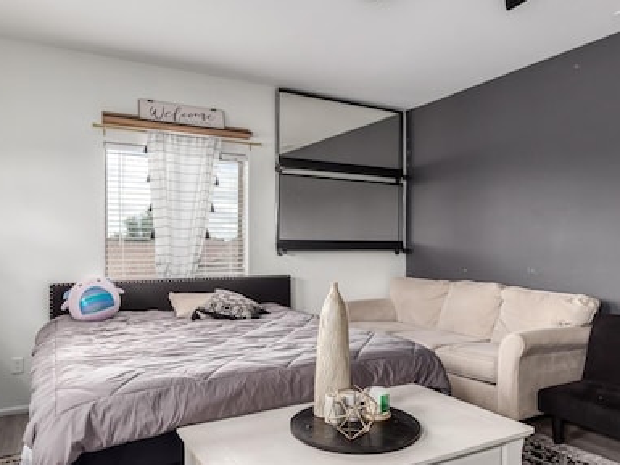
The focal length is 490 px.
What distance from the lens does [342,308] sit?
1900mm

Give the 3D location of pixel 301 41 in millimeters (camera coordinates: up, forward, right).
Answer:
(1372, 3566, -56)

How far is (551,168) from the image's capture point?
389 cm

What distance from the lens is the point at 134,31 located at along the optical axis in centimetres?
342

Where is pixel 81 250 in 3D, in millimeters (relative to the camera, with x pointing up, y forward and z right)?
(-141, 3739, -1747)

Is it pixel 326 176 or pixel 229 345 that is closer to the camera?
pixel 229 345

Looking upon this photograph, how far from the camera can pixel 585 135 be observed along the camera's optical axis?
3.65 metres

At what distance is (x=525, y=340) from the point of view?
301 centimetres

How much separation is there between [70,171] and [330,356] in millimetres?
2818

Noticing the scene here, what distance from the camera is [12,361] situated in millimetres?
3483

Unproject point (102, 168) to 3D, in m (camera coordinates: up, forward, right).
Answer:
(0.50, 3.84, -1.62)

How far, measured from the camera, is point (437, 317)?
4.44m

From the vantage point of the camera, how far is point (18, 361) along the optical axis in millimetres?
3500

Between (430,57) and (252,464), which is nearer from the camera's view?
(252,464)

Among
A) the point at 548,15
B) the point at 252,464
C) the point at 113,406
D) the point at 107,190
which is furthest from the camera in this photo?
the point at 107,190

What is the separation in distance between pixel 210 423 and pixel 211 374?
0.24 m

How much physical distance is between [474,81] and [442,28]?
1.27m

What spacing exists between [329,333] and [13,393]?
9.29 feet

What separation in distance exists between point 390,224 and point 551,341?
2379 mm

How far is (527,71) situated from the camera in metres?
4.10

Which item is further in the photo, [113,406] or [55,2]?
[55,2]

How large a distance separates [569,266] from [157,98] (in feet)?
11.6

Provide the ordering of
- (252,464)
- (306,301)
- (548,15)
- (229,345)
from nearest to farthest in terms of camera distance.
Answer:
(252,464), (229,345), (548,15), (306,301)
